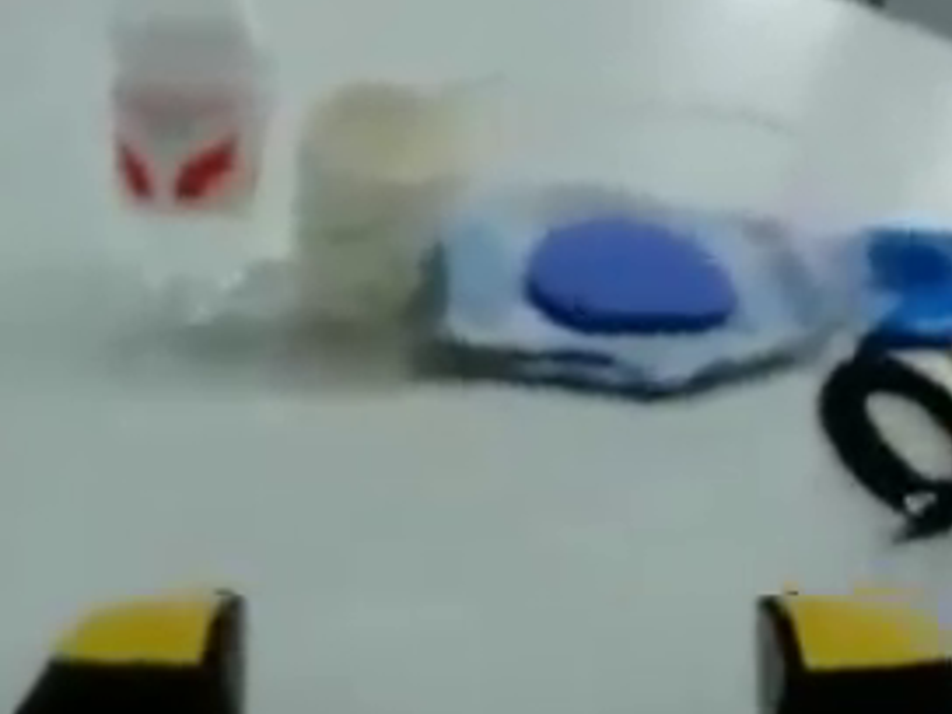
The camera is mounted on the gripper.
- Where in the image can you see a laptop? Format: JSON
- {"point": null}
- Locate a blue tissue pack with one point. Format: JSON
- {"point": [925, 281]}
